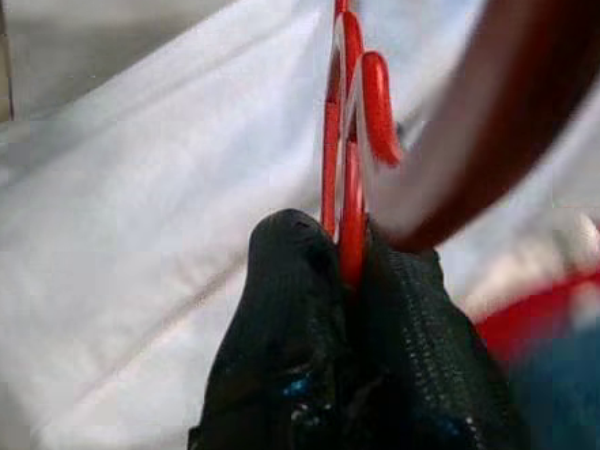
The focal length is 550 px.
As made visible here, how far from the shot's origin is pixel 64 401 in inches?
8.53

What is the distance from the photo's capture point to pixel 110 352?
0.22 metres

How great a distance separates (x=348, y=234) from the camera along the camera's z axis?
3.19 inches

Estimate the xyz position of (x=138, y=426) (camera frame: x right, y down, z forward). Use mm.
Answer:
(-63, 78, 217)

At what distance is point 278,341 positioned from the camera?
62 mm

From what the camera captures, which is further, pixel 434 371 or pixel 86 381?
pixel 86 381

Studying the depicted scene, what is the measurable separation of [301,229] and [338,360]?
2.2 centimetres

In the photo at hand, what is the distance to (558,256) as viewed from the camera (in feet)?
0.90

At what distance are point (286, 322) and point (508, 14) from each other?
0.130 ft

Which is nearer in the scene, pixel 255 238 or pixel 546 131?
pixel 546 131

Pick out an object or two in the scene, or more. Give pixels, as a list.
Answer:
- red hanger (344, 132)

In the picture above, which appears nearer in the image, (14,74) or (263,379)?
(263,379)

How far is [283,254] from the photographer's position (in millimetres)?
73

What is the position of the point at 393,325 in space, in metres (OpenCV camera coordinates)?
(0.011, 0.012, 0.067)

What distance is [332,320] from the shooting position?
65 mm

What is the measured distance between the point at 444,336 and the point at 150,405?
0.604 ft

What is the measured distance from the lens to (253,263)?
0.08m

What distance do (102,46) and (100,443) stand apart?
273 mm
